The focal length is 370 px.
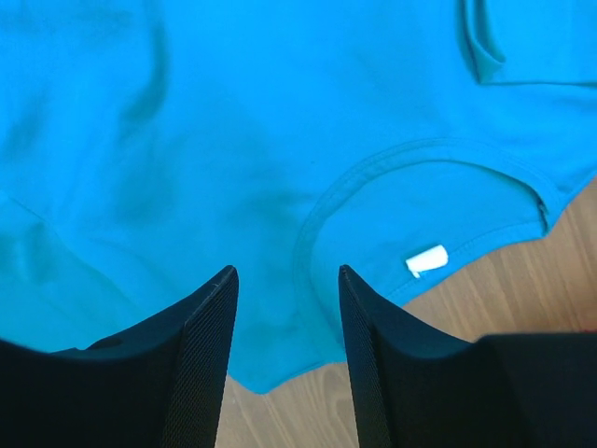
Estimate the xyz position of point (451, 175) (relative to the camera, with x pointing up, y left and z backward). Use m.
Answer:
(0.033, -0.098, -0.238)

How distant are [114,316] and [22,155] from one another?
11.1 cm

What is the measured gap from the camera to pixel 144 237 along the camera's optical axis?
0.225 metres

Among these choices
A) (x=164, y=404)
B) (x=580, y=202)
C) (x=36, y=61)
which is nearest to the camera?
(x=164, y=404)

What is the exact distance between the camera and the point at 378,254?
23.9 cm

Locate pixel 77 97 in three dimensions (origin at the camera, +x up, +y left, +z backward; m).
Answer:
(0.076, 0.132, -0.214)

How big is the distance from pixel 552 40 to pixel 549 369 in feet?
0.891

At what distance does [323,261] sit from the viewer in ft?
0.771

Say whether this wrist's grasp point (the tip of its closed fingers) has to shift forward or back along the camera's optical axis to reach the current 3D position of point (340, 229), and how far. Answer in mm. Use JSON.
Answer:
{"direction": "forward", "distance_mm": 87}

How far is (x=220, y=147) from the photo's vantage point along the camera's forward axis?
222 mm

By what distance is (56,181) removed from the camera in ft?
0.714

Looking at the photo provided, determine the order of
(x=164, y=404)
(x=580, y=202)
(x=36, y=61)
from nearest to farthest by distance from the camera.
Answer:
(x=164, y=404)
(x=36, y=61)
(x=580, y=202)

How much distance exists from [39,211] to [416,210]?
9.23 inches

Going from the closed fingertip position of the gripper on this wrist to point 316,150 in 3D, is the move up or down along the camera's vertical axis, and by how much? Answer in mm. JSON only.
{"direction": "up", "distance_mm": 66}

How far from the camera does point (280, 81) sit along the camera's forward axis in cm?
22.1

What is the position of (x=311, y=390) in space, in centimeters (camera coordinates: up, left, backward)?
(-11.3, -0.7, -25.1)

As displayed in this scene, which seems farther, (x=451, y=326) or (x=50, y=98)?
(x=451, y=326)

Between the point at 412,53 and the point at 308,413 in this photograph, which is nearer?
the point at 412,53

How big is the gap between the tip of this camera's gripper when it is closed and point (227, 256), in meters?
0.093

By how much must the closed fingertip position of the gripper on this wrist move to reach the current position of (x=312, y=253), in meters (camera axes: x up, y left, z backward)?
(0.002, -0.013, -0.085)

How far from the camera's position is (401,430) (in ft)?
0.212

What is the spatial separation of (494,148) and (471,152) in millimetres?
16

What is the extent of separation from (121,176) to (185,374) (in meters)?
0.172

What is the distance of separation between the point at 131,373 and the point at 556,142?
0.276 metres

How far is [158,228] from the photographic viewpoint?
8.89 inches

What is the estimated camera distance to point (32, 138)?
0.702 ft

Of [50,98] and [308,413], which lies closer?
[50,98]
